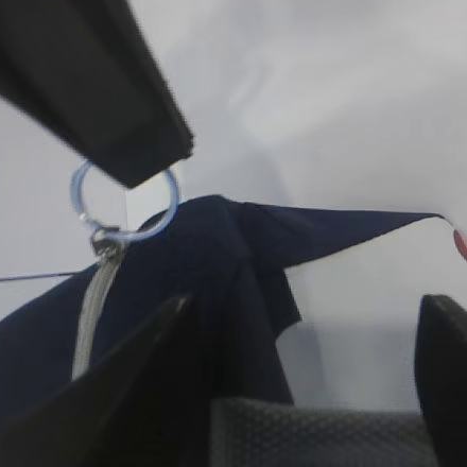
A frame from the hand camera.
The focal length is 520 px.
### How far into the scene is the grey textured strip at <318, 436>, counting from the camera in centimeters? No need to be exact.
11 cm

